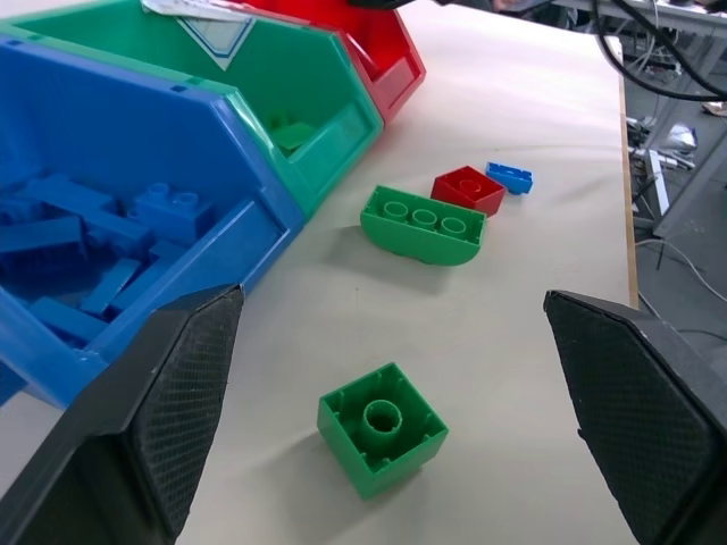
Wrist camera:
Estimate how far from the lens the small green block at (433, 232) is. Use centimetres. About 22.0 centimetres.
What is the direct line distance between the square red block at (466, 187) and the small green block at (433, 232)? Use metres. About 0.061 metres.
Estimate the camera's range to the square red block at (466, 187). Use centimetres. About 26.6 centimetres.
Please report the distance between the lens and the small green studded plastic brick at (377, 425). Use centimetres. About 15.1 centimetres.
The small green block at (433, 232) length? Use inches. About 2.4 inches.
